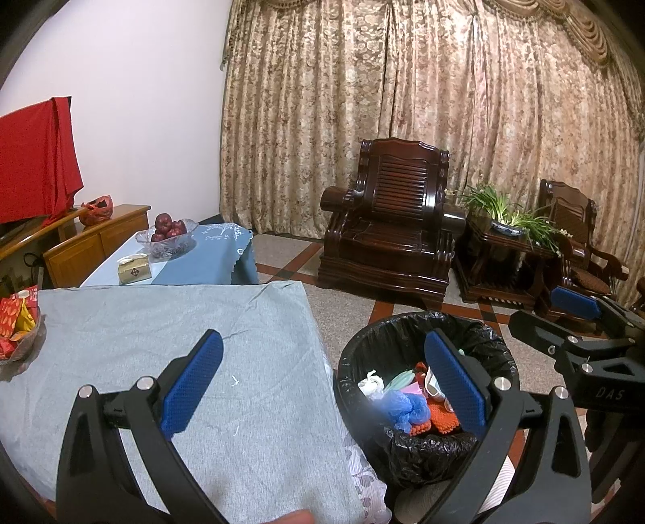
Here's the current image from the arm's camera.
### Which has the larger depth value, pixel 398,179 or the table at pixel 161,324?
pixel 398,179

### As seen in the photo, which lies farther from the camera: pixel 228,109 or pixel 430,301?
pixel 228,109

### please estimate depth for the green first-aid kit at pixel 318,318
I don't see any green first-aid kit in this image.

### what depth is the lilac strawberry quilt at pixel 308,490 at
I can't see the lilac strawberry quilt here.

